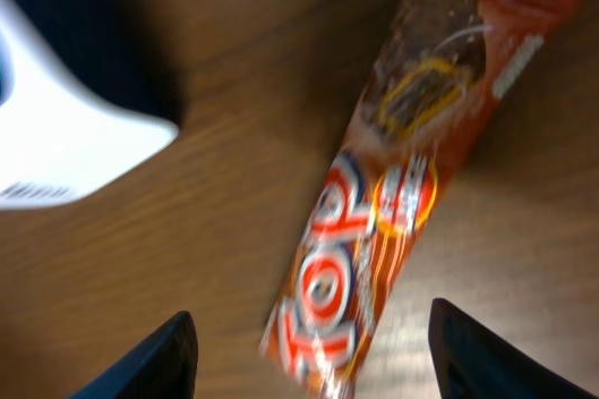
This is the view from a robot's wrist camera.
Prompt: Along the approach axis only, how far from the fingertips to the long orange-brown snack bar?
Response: 0.049 m

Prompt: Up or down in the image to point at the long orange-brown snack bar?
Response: Up

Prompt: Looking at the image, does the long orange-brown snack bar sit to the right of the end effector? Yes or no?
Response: Yes

